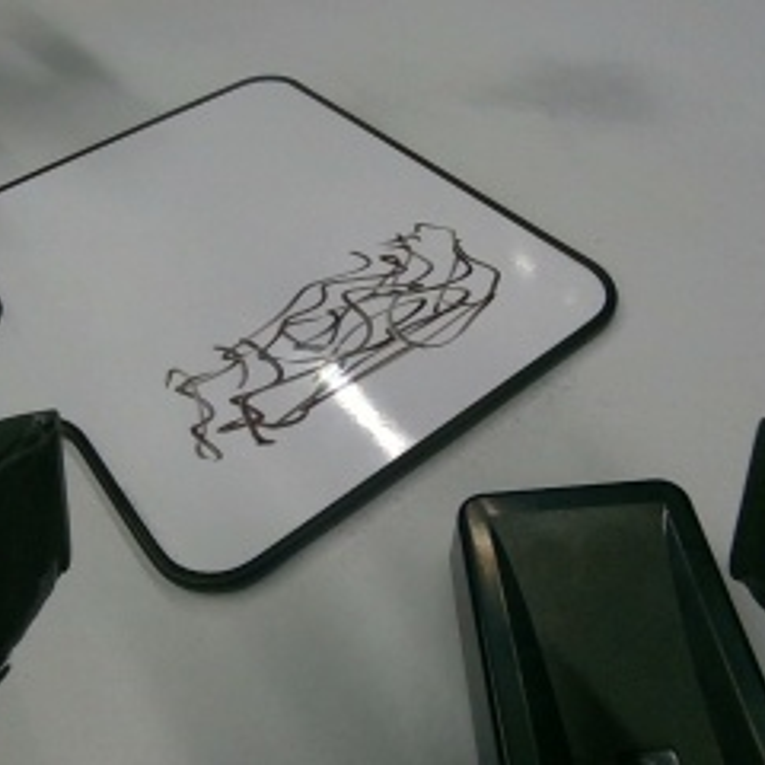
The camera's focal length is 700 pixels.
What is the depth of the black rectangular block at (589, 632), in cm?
13.0
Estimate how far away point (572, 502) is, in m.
0.147
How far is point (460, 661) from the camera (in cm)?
15.4
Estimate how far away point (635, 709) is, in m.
0.121
